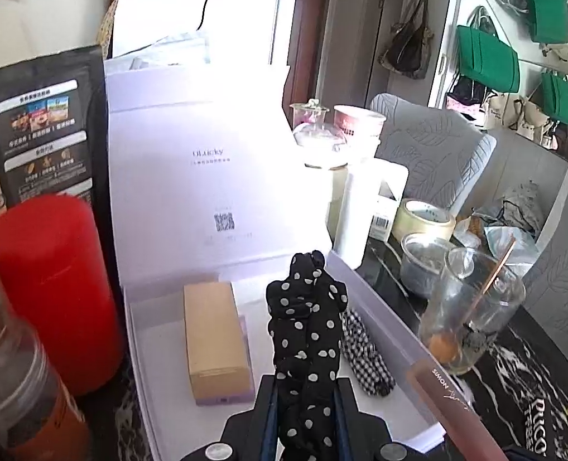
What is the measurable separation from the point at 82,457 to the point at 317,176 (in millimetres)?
386

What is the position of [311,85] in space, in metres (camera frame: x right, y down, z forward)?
(0.291, -1.723, 3.762)

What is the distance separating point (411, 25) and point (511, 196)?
1295 millimetres

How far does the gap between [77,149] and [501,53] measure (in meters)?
2.106

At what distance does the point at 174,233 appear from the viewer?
323 mm

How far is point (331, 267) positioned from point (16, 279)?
301 mm

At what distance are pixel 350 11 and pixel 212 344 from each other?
3.575 m

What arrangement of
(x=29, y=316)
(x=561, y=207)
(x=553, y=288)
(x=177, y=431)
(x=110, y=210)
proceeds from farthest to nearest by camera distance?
(x=561, y=207), (x=553, y=288), (x=110, y=210), (x=177, y=431), (x=29, y=316)

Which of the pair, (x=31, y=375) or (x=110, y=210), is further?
(x=110, y=210)

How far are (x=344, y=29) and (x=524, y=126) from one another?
197.5 cm

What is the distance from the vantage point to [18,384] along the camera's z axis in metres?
0.133

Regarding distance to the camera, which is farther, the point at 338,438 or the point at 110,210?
the point at 110,210

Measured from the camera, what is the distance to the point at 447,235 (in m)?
0.507

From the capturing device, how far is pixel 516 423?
242 millimetres

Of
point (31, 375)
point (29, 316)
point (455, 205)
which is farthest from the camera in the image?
point (455, 205)

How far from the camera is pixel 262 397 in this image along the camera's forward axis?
0.097 meters

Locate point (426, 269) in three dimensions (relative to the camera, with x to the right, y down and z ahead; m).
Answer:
(0.167, 0.041, 0.375)

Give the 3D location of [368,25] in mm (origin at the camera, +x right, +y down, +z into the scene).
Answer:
(727, -1939, 2706)

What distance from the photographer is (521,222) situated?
1699 millimetres

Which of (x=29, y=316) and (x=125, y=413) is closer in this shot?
(x=29, y=316)

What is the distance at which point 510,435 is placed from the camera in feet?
0.755

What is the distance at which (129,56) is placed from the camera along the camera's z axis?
1.601 feet

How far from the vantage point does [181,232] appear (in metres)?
0.325
